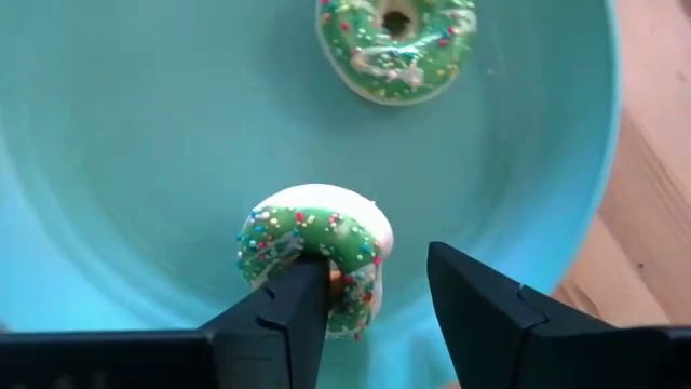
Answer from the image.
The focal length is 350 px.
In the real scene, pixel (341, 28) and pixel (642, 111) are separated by 120 mm, point to point.
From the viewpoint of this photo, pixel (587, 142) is 102 mm away.
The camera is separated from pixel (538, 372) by 55 mm.
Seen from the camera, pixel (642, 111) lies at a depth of 132 mm.
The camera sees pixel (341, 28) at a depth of 100 mm.
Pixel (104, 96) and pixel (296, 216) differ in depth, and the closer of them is pixel (296, 216).
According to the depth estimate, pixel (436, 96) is 121 mm from the camera.
